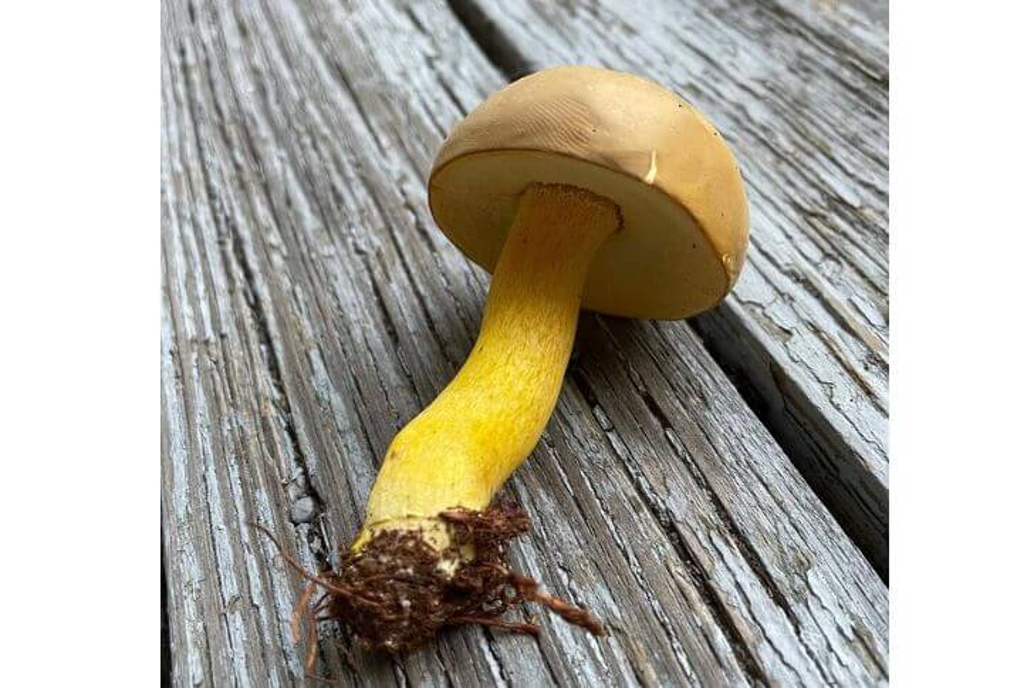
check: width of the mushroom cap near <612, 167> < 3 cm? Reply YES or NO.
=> NO
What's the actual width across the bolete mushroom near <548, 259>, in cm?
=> about 4.4 cm
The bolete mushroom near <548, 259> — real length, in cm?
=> about 9.7 cm
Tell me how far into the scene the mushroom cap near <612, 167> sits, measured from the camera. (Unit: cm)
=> about 19.7 cm
